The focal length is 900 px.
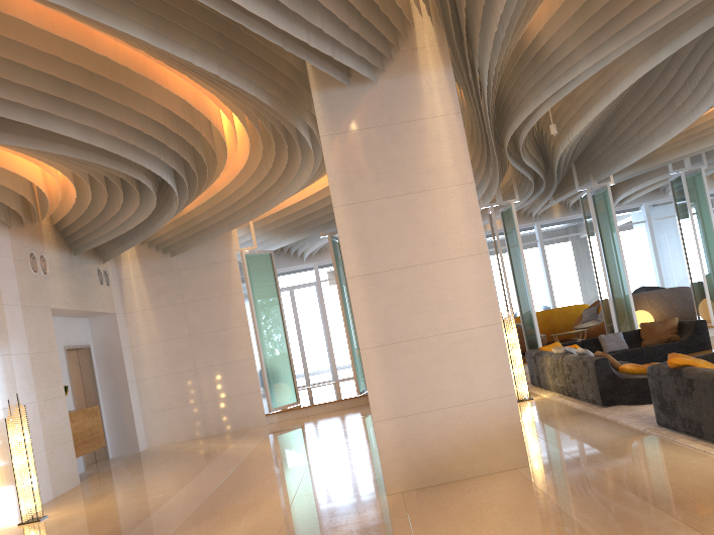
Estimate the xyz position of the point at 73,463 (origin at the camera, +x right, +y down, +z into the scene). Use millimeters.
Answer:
(-4051, 2819, 13193)

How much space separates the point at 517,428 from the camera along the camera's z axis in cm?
761

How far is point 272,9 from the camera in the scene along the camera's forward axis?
6.01m

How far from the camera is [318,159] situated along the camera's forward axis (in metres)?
11.4

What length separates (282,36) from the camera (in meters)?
6.51

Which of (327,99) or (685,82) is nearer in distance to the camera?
(327,99)

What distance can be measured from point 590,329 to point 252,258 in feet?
26.1

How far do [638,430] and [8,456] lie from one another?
7.38 metres

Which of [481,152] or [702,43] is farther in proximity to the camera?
[481,152]

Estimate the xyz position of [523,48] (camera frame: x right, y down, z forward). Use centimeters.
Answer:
(171, -224, 909)

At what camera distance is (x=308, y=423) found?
52.1 feet

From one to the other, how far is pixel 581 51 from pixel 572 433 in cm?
376

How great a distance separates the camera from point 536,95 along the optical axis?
31.8ft

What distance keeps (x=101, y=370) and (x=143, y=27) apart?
12.0 meters

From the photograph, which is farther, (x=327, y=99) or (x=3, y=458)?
(x=3, y=458)

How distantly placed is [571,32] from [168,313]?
447 inches

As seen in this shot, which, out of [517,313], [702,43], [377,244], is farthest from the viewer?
[517,313]

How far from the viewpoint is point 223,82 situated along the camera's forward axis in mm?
7735

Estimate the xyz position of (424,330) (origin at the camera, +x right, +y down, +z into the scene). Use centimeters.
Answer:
(58, 54, 767)

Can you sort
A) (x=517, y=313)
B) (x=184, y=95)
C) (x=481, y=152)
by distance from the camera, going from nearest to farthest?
(x=184, y=95) < (x=481, y=152) < (x=517, y=313)

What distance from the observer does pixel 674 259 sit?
24985 millimetres

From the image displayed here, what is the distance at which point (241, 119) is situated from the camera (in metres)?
10.1

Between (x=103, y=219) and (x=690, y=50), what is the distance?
8.44 meters
